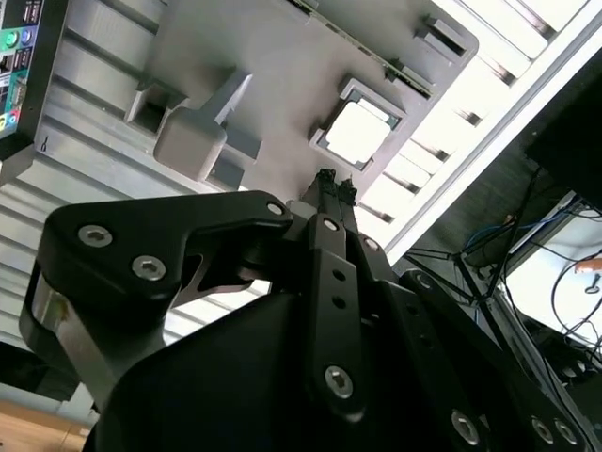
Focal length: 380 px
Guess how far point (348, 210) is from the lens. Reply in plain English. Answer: Along the camera's viewing axis, point (348, 210) is 152 mm out.
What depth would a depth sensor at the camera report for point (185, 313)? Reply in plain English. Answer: In camera coordinates, point (185, 313) has a depth of 452 mm.
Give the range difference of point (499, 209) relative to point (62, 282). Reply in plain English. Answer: Point (499, 209) is more remote from the camera than point (62, 282) by 1257 mm.
